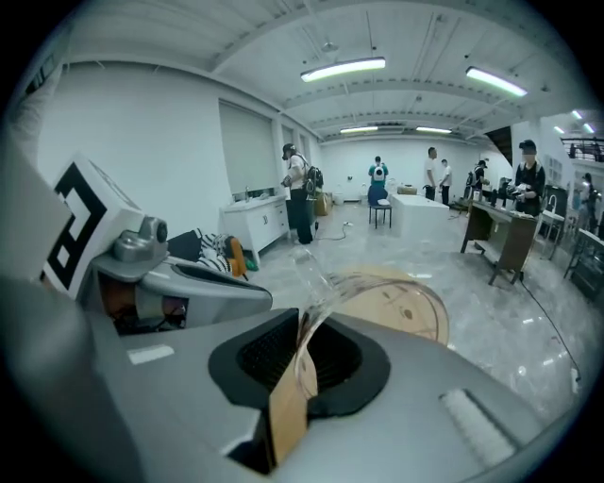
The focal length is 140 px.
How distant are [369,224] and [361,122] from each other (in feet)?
9.421

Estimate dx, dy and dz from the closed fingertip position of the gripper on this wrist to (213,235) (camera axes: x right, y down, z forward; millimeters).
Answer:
(-942, -80, 1261)

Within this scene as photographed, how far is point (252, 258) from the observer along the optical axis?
1811 mm

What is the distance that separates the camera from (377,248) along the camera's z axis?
1.809 metres

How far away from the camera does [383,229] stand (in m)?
2.375

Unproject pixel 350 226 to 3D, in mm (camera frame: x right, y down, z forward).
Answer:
(926, -217, 2705)

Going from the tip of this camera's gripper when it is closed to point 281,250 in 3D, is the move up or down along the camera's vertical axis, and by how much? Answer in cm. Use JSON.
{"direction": "down", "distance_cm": 13.5}

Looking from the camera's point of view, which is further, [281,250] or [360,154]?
[360,154]

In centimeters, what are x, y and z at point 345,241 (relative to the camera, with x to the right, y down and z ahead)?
(65.7, 4.7, 214.5)

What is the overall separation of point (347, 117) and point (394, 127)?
1.461m

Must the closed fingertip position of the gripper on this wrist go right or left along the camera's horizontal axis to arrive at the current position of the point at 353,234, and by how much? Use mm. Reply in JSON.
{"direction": "right", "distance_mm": 867}

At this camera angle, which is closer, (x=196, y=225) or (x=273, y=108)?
(x=196, y=225)

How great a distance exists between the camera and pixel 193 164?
1.293m

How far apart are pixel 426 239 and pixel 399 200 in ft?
2.470

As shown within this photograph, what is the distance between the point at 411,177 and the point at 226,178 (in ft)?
16.946

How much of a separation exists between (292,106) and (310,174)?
6.387 feet

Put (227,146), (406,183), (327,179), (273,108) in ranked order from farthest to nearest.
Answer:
(327,179), (406,183), (273,108), (227,146)

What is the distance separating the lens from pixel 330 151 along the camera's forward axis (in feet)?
15.125

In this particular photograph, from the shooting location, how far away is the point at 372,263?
1516 mm

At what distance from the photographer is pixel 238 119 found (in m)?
1.796

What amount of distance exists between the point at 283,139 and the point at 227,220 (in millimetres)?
2583

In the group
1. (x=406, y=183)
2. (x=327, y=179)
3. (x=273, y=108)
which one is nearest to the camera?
(x=273, y=108)

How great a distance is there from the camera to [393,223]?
7.713 ft

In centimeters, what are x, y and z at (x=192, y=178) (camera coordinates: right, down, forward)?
(-126.5, -67.5, 131.0)

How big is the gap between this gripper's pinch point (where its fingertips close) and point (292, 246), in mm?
2088

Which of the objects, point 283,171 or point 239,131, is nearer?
point 239,131

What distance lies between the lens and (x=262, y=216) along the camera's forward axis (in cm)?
183.6
